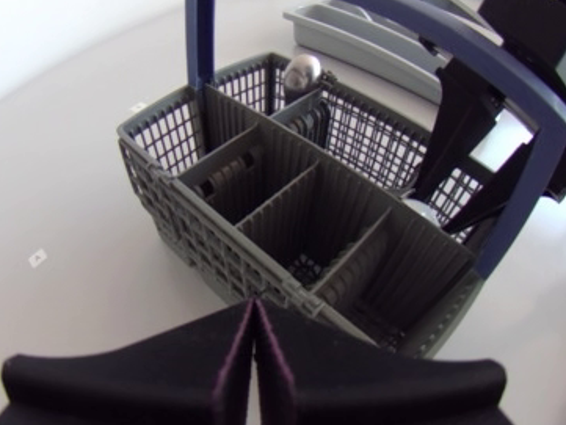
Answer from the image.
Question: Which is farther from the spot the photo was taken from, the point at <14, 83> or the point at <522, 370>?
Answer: The point at <14, 83>

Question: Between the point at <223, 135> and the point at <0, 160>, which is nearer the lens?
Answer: The point at <223, 135>

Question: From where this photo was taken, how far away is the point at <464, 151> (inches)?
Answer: 6.9 inches

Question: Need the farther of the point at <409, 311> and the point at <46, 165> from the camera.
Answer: The point at <46, 165>

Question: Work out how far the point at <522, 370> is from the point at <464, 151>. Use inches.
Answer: 8.2 inches

